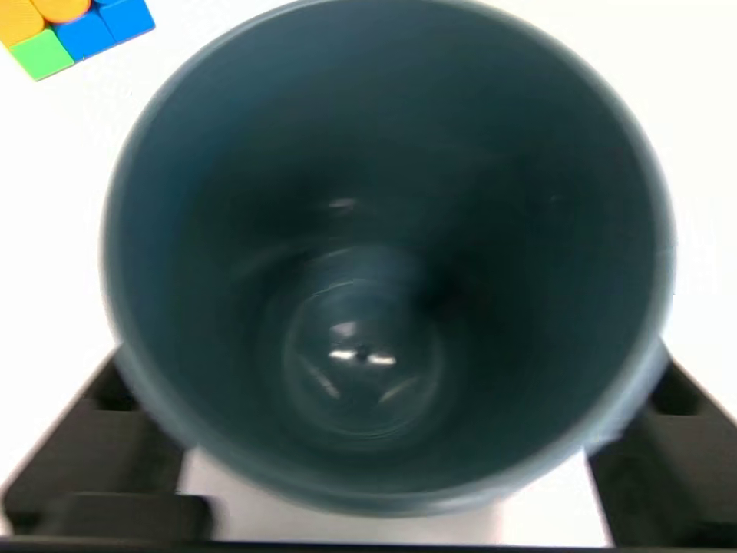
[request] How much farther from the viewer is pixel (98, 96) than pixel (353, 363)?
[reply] about 4.5 centimetres
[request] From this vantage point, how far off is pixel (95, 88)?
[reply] about 19.4 centimetres
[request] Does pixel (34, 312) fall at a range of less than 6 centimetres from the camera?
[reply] nope
